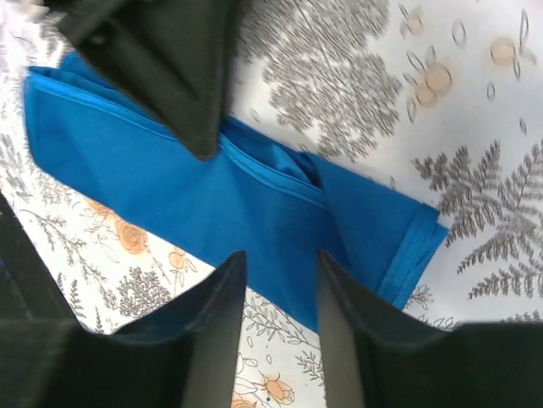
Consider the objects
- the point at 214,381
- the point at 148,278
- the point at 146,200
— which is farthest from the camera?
the point at 148,278

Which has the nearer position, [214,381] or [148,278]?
[214,381]

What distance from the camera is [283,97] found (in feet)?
0.611

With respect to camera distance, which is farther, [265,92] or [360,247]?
[265,92]

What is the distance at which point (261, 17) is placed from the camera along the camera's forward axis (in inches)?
7.24

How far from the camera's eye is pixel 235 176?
193 mm

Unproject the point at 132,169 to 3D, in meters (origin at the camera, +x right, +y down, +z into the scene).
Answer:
(-0.081, -0.020, 0.221)

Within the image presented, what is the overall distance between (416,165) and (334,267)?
0.234 ft

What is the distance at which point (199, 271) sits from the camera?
238 millimetres

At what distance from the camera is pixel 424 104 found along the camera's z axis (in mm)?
156

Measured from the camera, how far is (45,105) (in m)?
0.230

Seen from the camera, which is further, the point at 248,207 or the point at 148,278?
the point at 148,278

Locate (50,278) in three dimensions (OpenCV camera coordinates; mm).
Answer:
(-193, 65, 327)

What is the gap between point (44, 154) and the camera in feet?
0.823

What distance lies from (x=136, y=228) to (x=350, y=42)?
0.597ft

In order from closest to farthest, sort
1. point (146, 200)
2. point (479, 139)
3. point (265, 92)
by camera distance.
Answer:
point (479, 139)
point (265, 92)
point (146, 200)

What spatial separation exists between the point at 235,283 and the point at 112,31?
0.119 m

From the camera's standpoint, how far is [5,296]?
375mm

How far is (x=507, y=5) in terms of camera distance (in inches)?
5.33

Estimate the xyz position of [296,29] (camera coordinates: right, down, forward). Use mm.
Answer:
(12, -82, 177)

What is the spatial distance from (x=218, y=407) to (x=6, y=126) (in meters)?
0.325

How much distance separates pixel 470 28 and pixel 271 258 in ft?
0.437

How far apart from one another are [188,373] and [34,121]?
238 mm
